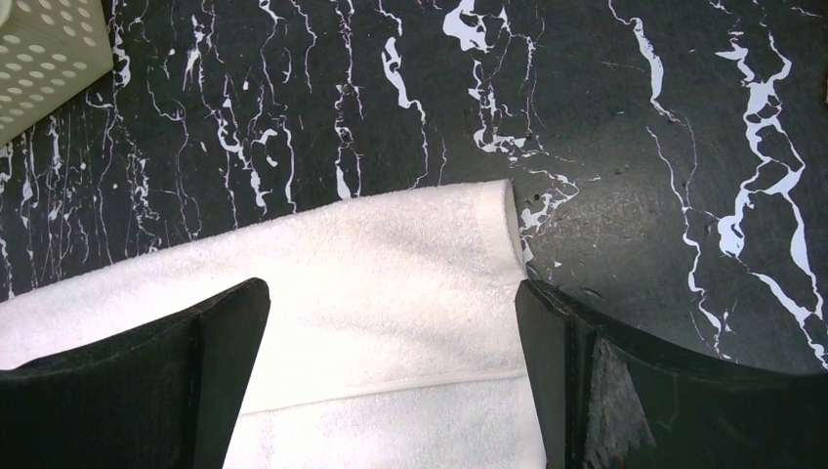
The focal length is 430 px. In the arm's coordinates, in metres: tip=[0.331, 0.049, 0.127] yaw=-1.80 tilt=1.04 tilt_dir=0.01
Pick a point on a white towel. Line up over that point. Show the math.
White towel: at (389, 385)
Going straight down, the gripper lands at: (465, 288)
Error right in the image ≈ -0.052 m
Error up in the image ≈ -0.060 m
Image right, in the arm's axes = (cos(yaw), sin(yaw)) = (cos(-1.80), sin(-1.80)) = (-0.227, -0.974)
Image up, in the arm's axes = (-sin(yaw), cos(yaw)) = (0.974, -0.227)
Move = error right × image right + error up × image up = -0.052 × (-0.227, -0.974) + (-0.060) × (0.974, -0.227) = (-0.047, 0.064) m
Goal = tip + move = (0.331, 0.049) + (-0.047, 0.064) = (0.284, 0.113) m
Distance to move = √((-0.047)² + 0.064²) = 0.079 m
Lined up already (within 0.02 m)? 0.079 ≥ 0.02, so no
